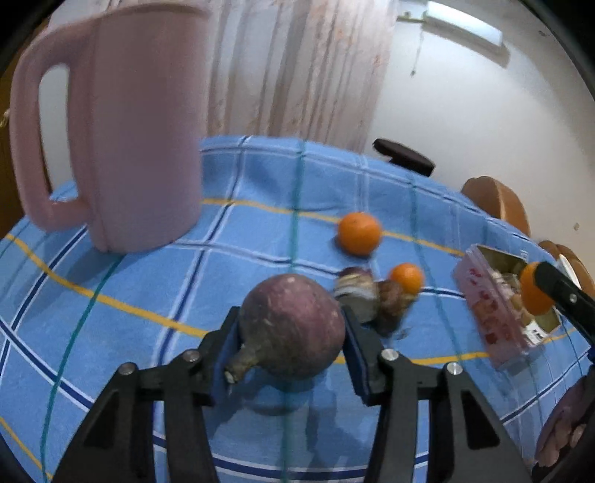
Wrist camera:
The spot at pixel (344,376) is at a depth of 0.130m.
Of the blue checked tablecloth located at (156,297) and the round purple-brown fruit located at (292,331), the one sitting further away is the blue checked tablecloth.
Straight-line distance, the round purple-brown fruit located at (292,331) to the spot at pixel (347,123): 2.079m.
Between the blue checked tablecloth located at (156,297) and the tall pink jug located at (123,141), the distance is 0.117m.
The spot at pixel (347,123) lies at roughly 1.720m from the camera.
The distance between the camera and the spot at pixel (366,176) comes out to 0.266m.
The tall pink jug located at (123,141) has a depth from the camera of 0.114m.
